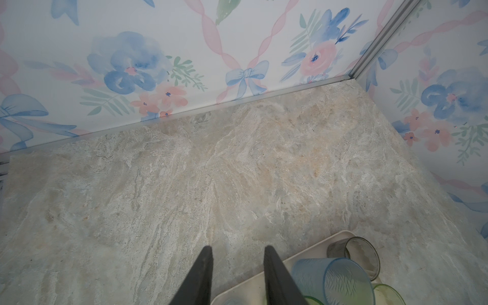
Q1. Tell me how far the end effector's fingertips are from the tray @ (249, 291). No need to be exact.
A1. Approx. 34 centimeters

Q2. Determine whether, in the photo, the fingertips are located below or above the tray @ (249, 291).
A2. Above

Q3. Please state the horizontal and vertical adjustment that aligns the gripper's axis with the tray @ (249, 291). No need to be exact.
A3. Right 2 centimeters; down 31 centimeters

